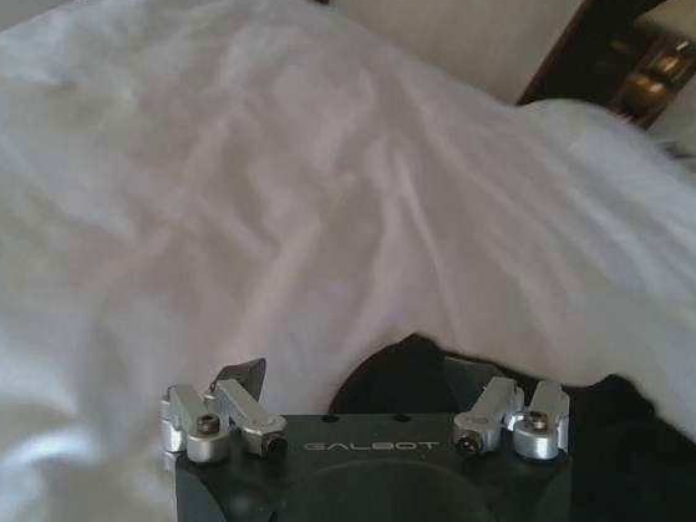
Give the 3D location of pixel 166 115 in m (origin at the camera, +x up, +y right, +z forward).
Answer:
(0.124, -0.154, 0.409)

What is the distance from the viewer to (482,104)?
1160 mm

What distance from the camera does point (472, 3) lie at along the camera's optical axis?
304.4cm

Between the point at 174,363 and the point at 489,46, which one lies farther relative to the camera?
the point at 489,46

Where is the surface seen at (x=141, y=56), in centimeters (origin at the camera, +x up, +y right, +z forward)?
(21.3, -21.5, 49.9)

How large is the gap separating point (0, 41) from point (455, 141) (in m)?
0.576

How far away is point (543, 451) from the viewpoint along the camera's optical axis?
12.4 cm

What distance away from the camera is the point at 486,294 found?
1.355 feet

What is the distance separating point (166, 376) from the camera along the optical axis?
21.7 centimetres

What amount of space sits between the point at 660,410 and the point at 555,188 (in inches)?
18.56

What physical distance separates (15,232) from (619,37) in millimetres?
3585

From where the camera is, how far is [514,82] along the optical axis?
3.374m

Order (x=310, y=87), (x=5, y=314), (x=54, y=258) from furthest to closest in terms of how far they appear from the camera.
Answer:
(x=310, y=87) → (x=54, y=258) → (x=5, y=314)

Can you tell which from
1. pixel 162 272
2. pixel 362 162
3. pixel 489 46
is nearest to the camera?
pixel 162 272

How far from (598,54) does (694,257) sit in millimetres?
2805

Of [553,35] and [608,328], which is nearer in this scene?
[608,328]

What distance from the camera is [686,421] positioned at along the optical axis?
1.339ft

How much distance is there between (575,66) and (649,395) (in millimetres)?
3283

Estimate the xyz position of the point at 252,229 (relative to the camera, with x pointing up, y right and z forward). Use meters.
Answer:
(0.021, -0.065, 0.330)

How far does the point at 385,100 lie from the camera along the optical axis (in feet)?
2.420

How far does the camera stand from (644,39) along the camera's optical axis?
9.716 ft

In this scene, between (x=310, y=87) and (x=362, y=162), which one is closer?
(x=362, y=162)

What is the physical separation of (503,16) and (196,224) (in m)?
3.370
